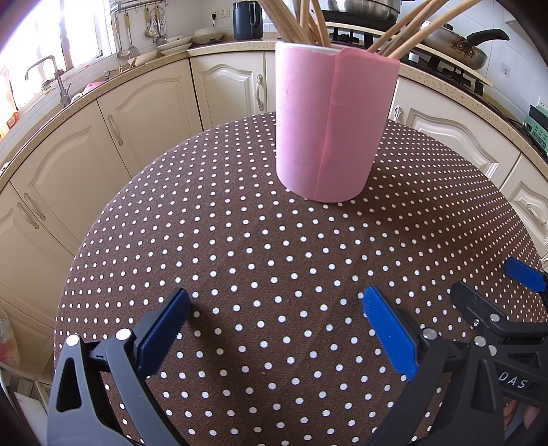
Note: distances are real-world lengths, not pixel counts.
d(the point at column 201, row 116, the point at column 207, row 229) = 963 mm.
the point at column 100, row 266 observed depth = 123 mm.
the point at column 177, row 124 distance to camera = 798 mm.
